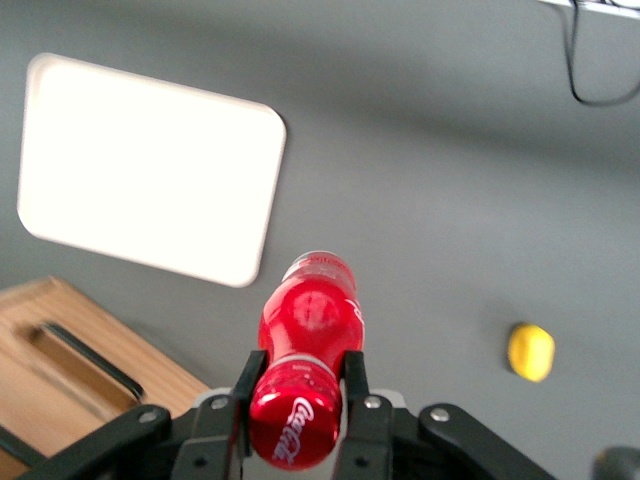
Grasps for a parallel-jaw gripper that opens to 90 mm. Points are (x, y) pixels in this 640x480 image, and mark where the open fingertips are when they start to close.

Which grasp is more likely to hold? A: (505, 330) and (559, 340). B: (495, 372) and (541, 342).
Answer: A

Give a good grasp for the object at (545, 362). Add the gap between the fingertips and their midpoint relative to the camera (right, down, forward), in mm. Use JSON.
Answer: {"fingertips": [[499, 348], [557, 353]], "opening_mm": 86, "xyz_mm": [306, 166, 574]}

